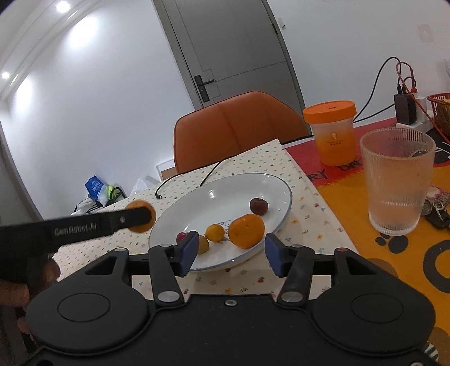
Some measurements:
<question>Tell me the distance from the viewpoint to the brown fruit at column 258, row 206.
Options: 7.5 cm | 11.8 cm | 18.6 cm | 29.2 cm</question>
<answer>29.2 cm</answer>
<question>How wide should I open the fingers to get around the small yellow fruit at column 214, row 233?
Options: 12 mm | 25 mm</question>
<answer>25 mm</answer>
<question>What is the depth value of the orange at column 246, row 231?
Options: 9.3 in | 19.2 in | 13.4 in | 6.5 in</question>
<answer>9.3 in</answer>
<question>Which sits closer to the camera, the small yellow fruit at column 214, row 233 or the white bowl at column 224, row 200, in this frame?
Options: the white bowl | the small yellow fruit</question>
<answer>the small yellow fruit</answer>
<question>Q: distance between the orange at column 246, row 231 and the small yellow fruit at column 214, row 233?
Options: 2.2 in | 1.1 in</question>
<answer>2.2 in</answer>
